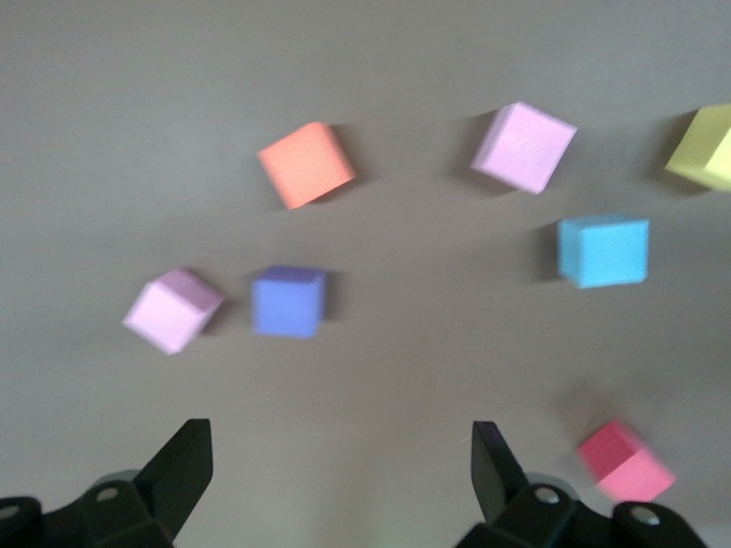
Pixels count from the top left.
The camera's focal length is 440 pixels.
**Which way, right or left, must a person slide the yellow cube at <707, 146> in this image to put it in line with the gripper?
A: right
B: left**
B

**In which vertical direction, as seen in the image, should the gripper move to get farther from the orange cube at <304, 164>?
A: down
B: up**
A

**Which horizontal side of the light-blue cube at <603, 250> does the robot's hand occupy in the photo?
A: right
B: left**
B

**Name the object, the purple cube at <286, 303> or the pink cube at <171, 311>, that is farther from the gripper's fingertips.
A: the purple cube
B: the pink cube**
B

